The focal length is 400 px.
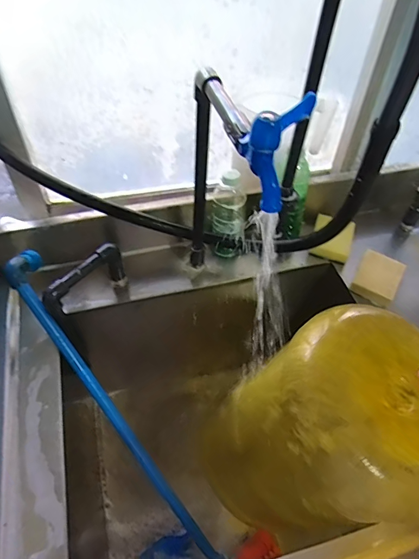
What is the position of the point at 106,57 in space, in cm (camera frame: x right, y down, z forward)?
(-16.8, -36.1, 65.5)

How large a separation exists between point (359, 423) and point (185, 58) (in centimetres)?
62.1

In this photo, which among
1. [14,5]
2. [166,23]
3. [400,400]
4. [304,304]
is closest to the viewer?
[400,400]

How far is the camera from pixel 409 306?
2.484ft

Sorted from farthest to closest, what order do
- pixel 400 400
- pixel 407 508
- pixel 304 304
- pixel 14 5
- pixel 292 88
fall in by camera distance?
pixel 304 304, pixel 292 88, pixel 14 5, pixel 400 400, pixel 407 508

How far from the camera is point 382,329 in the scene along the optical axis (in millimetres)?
519

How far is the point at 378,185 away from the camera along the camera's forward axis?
867 mm

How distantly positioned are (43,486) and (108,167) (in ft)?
1.868

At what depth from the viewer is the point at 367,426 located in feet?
1.439

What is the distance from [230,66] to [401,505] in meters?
0.696

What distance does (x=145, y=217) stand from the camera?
2.341 feet

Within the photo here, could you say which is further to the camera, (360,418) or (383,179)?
(383,179)

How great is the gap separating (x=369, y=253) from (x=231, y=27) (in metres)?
0.470

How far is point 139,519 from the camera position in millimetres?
803

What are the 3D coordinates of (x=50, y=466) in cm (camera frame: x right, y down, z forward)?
(-21.3, 25.0, 53.8)

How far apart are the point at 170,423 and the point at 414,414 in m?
0.599

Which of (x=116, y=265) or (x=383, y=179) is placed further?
(x=383, y=179)

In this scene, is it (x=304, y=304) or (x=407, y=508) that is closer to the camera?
(x=407, y=508)

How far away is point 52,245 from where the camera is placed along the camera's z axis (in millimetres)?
791

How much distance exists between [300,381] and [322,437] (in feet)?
0.202

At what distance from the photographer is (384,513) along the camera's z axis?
1.384ft

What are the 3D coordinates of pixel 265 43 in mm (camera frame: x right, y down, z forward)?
(98, -410, 699)

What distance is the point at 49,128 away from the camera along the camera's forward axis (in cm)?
71.8
